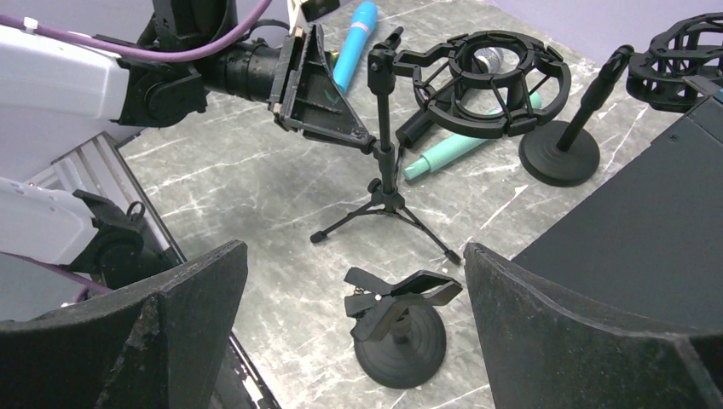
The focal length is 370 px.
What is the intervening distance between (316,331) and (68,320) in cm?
41.3

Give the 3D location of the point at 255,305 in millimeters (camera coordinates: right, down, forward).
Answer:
(-146, 133, 479)

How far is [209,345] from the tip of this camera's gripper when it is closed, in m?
0.062

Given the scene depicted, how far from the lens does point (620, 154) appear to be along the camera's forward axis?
535 millimetres

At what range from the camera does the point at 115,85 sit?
30.9 cm

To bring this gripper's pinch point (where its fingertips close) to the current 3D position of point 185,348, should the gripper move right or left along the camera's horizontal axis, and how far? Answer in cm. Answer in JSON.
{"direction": "left", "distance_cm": 4.4}

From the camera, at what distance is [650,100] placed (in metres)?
0.341

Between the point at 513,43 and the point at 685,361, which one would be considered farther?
the point at 513,43

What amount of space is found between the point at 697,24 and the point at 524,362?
41.0 cm

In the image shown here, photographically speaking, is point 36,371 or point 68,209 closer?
point 36,371

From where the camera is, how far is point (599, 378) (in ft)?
0.201

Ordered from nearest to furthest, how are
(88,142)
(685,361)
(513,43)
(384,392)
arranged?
1. (685,361)
2. (513,43)
3. (384,392)
4. (88,142)

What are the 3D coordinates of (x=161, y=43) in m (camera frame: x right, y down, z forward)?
(-0.199, -0.153, 0.353)

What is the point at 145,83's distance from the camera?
326mm

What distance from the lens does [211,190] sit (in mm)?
567

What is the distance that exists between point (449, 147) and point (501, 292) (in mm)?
442

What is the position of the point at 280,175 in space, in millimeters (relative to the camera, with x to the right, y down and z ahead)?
(-134, -41, 568)

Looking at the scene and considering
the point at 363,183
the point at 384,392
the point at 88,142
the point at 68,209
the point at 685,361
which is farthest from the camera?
the point at 88,142

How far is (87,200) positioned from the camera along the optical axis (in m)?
0.397

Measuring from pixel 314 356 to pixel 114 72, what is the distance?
356 millimetres

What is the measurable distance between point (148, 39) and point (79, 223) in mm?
192

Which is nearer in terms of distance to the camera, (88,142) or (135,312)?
(135,312)

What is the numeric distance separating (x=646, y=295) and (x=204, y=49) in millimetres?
421

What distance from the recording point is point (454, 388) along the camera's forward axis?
0.416 meters

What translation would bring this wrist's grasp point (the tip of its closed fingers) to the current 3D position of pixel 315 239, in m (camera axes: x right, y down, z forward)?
(-0.067, 0.032, 0.357)

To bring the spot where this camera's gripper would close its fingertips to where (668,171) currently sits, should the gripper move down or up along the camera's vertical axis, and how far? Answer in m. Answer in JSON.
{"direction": "up", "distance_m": 0.040}

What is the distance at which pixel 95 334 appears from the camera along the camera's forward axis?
68mm
